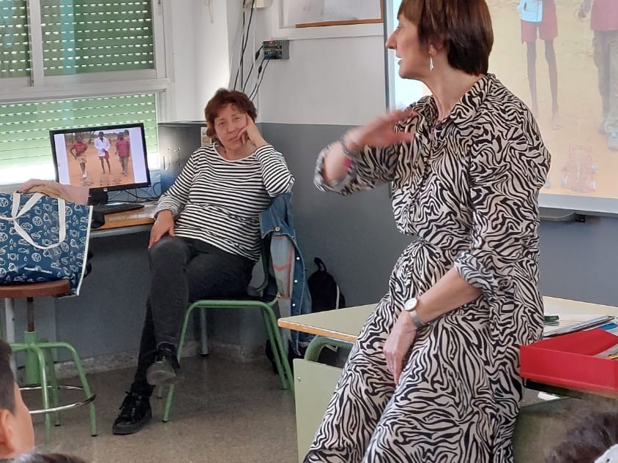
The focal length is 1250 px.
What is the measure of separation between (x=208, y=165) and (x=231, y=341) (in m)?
1.04

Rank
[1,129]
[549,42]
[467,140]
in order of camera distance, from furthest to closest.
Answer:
[1,129] > [549,42] > [467,140]

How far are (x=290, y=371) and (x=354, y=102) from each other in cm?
120

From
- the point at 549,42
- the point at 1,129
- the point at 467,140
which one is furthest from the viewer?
the point at 1,129

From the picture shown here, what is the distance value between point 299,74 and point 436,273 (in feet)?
10.4

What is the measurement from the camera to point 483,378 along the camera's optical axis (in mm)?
2652

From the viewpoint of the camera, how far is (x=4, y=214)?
15.3 feet

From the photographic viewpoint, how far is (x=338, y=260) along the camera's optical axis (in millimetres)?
5719

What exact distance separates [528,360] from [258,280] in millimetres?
3402

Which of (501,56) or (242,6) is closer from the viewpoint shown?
(501,56)

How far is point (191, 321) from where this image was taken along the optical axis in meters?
6.03

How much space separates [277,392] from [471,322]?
2769 millimetres

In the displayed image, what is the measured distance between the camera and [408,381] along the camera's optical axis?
267 centimetres

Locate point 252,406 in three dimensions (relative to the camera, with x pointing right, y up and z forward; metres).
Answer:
(-0.23, -0.71, 5.15)

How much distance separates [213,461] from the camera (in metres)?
4.47

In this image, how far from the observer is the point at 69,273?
4.76 m

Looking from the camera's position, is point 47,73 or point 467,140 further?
point 47,73

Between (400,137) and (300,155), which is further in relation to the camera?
(300,155)

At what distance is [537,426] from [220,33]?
3723mm

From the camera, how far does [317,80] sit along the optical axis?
5663 millimetres

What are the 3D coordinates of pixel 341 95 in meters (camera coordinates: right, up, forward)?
(0.14, 0.60, 5.54)

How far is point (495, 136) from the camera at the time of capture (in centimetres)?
263

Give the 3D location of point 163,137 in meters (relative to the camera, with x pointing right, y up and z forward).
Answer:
(-0.70, 0.45, 6.00)
